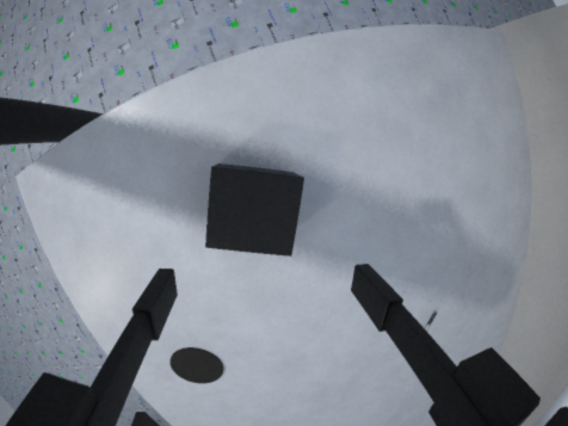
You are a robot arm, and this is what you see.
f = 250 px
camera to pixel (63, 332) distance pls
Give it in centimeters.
113.0 centimeters
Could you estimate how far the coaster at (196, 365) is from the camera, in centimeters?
32.8 centimeters
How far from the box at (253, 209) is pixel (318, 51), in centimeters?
19.6 centimeters
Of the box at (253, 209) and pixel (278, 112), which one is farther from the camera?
Pixel (278, 112)
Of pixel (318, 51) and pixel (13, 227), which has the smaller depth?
Pixel (318, 51)
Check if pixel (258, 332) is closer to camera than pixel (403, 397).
Yep
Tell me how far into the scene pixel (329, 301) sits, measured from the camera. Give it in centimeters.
33.1 centimeters
